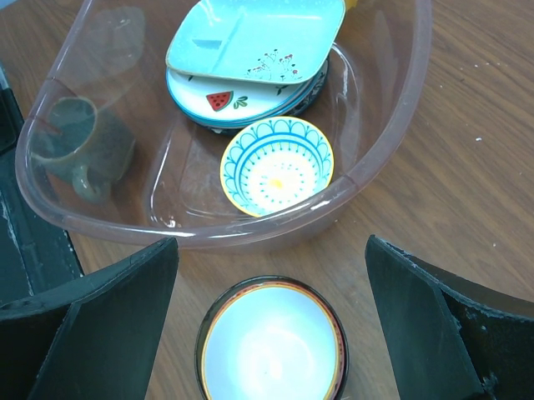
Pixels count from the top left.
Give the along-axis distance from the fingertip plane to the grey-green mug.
That'd be 20.3 cm.
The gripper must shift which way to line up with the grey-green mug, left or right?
From what I can see, left.
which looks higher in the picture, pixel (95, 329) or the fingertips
In the picture, the fingertips appear higher than pixel (95, 329).
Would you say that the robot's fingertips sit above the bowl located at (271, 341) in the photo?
Yes.
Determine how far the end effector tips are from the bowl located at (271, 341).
About 17.2 cm from the bowl located at (271, 341).
